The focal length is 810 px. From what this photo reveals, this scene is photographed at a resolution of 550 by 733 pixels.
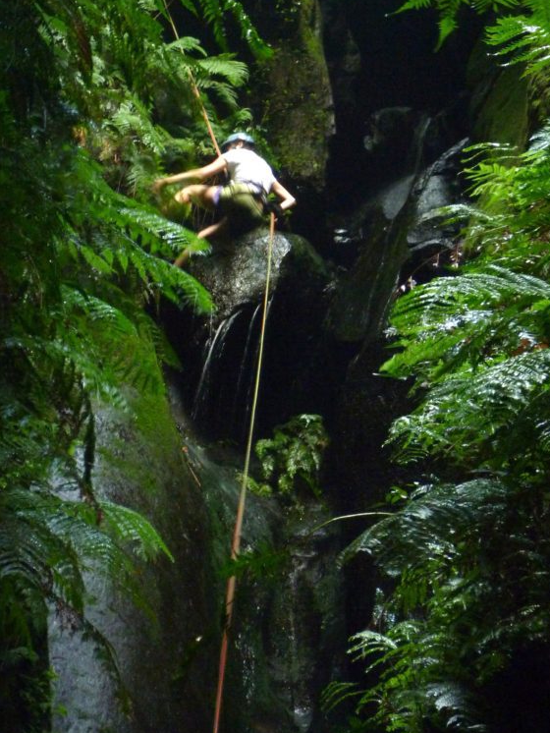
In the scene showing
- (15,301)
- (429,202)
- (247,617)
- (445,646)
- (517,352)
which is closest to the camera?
(15,301)

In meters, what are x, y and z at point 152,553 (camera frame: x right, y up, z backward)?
(-0.48, -0.74, -3.14)

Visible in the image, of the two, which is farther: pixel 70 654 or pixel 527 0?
pixel 70 654

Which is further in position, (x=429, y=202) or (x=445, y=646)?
(x=429, y=202)

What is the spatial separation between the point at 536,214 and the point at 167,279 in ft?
6.67

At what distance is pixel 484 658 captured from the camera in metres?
2.57

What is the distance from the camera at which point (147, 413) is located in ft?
19.6

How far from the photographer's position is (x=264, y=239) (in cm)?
935

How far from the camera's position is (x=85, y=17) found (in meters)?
2.68

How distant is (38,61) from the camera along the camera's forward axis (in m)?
2.25

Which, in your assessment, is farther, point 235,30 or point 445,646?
point 235,30

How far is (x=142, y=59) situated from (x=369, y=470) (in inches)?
206

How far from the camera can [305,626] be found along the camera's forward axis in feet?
23.9

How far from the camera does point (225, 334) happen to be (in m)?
8.72

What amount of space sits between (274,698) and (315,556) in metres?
1.73

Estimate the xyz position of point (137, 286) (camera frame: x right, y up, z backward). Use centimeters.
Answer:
(-114, 67, -671)

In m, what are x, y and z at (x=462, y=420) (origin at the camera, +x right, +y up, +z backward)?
(0.67, -0.19, -2.88)

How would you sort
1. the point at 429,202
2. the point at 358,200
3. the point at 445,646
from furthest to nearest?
the point at 358,200 → the point at 429,202 → the point at 445,646

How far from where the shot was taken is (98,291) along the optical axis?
290 cm

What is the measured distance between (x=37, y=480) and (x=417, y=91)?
11688 mm

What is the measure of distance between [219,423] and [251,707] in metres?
3.51

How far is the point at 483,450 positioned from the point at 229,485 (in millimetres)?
4854

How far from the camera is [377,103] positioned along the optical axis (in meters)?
12.8
